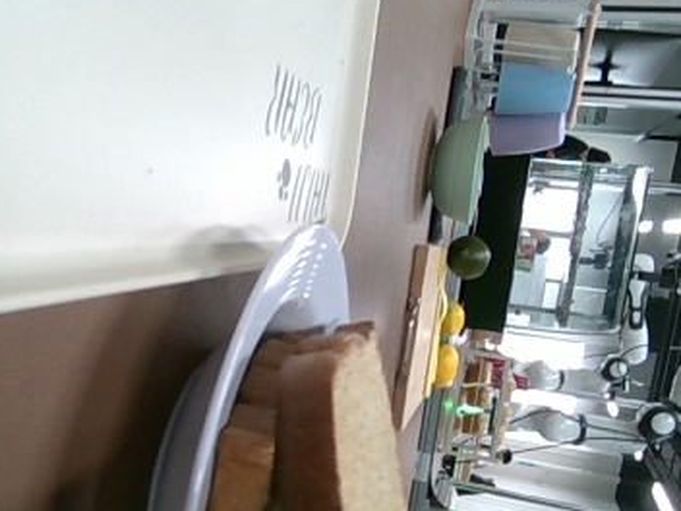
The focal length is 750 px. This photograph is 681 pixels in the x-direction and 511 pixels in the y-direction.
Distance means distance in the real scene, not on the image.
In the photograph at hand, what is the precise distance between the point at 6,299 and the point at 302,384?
0.108 meters

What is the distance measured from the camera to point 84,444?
0.645 feet

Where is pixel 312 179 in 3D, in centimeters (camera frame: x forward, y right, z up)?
(40.4, -1.6, 3.9)

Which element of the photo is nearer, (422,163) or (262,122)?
(262,122)

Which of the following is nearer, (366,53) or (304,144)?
(304,144)

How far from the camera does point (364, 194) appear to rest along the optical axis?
1.849ft

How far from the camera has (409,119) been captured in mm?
728

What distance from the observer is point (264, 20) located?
0.976ft

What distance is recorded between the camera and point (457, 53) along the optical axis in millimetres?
1083

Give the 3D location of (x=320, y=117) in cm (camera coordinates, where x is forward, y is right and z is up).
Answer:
(39.9, -1.2, 7.0)

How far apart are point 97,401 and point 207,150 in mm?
98

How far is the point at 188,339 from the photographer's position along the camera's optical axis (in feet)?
0.862

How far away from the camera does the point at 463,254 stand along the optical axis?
3.841 ft

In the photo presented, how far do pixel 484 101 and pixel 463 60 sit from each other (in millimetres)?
106

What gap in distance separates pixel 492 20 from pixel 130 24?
1096 mm

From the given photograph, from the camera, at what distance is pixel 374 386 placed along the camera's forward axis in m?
0.302

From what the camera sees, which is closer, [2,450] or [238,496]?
[2,450]

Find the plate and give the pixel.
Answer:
(192, 467)
